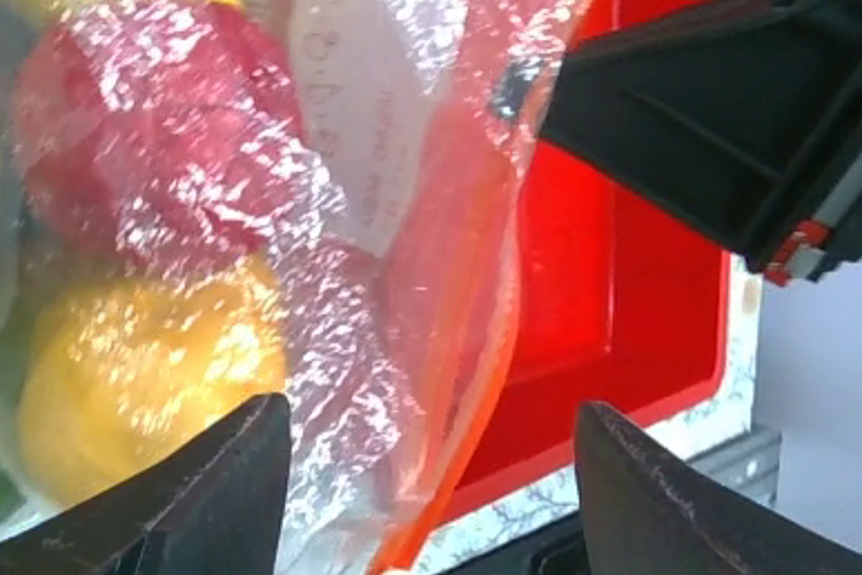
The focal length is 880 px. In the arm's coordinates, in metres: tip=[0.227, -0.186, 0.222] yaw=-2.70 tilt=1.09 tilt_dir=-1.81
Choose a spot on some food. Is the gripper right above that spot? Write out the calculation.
Food: pixel (145, 362)
Spot straight below the gripper: (180, 370)
Error right in the picture ~ -0.006 m
Error up in the picture ~ 0.002 m
Picture right, in the arm's axes = (cos(yaw), sin(yaw)) = (cos(-2.70), sin(-2.70)) = (-0.904, -0.427)
Picture up, in the arm's axes = (-sin(yaw), cos(yaw)) = (0.427, -0.904)
Move = error right * picture right + error up * picture up = -0.006 * (-0.904, -0.427) + 0.002 * (0.427, -0.904) = (0.006, 0.001) m
Goal = tip + move = (0.227, -0.186) + (0.006, 0.001) = (0.233, -0.185) m
Distance to move = sqrt(0.006**2 + 0.001**2) = 0.006 m
Lined up (within 0.02 m)? 0.006 < 0.02, so yes
